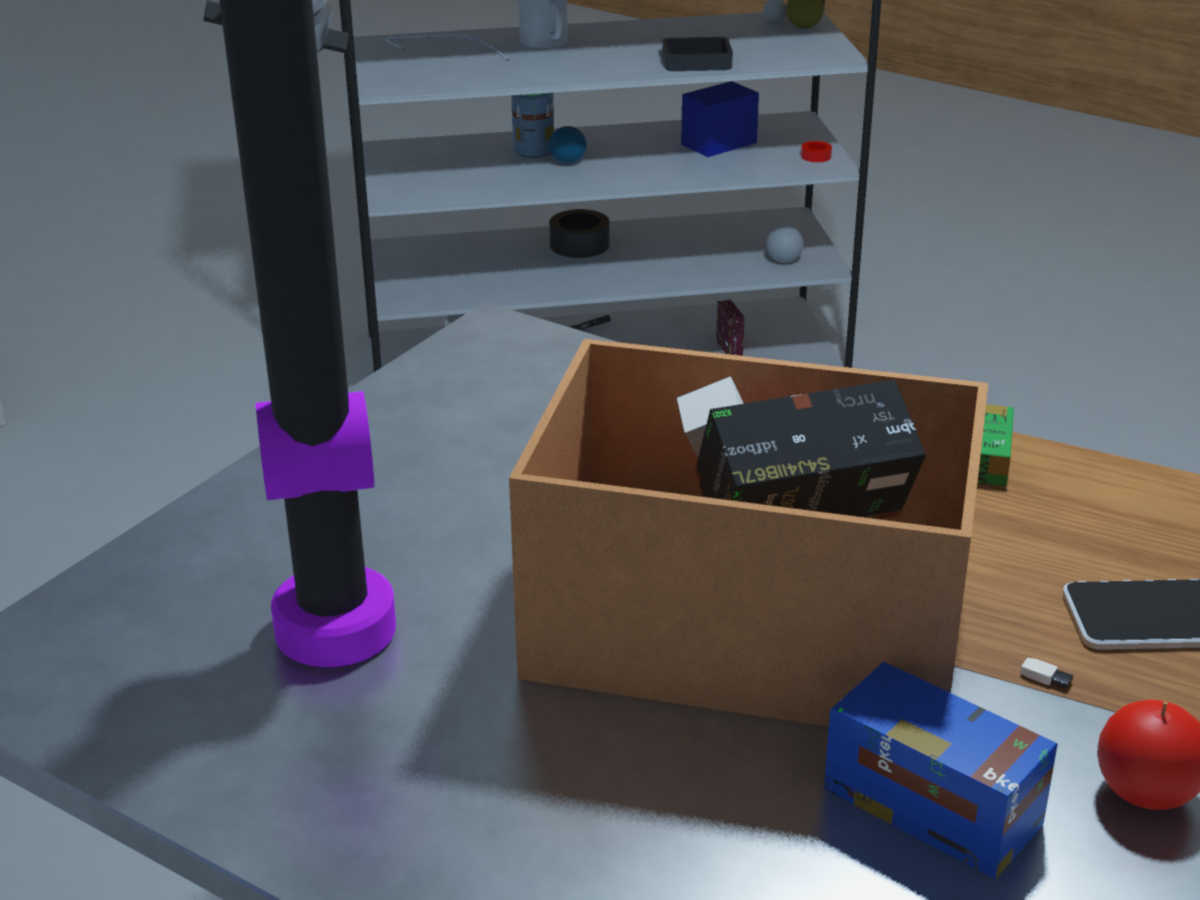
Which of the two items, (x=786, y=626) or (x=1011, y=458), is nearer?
(x=786, y=626)

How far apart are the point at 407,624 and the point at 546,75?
173.2 centimetres

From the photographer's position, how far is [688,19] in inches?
121.30

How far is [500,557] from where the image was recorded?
4.419ft

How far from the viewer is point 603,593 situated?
1160 mm

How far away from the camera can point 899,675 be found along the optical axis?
1.112 metres

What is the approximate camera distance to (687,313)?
11.076ft

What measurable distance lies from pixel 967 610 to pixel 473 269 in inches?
76.52

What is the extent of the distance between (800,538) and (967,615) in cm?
24.1

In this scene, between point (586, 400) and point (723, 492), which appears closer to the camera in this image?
point (723, 492)

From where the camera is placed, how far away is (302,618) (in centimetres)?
122.4

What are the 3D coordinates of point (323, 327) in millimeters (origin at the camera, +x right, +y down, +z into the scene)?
(-176, -78, 1093)

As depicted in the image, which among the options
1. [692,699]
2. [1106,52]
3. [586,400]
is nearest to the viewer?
[692,699]

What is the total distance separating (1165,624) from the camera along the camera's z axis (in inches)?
49.32

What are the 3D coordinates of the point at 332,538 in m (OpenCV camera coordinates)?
(-0.186, 0.062, 1.193)

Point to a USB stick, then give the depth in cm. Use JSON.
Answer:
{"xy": [1045, 673], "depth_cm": 120.5}

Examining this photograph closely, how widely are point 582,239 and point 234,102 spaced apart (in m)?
2.141

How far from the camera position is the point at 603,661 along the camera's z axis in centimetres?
119.1
